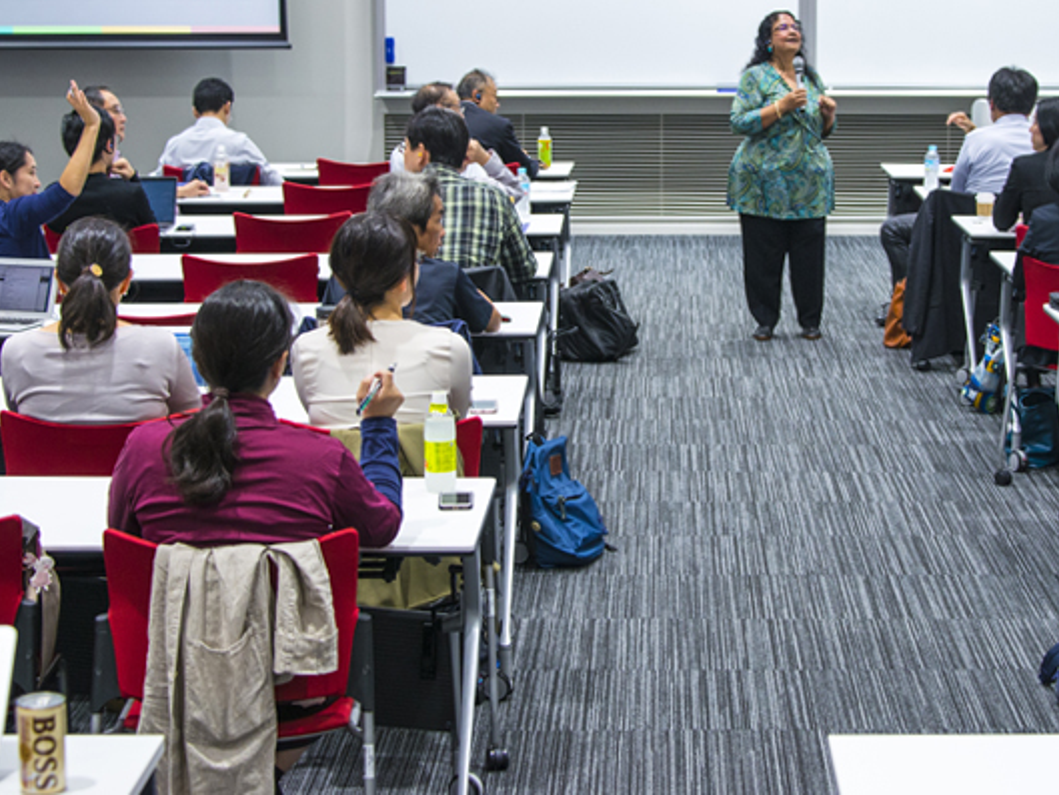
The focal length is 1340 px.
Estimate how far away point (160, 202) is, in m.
5.594
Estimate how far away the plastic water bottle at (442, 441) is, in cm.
260.5
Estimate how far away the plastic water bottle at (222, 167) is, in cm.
655.1
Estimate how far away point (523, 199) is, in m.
5.770
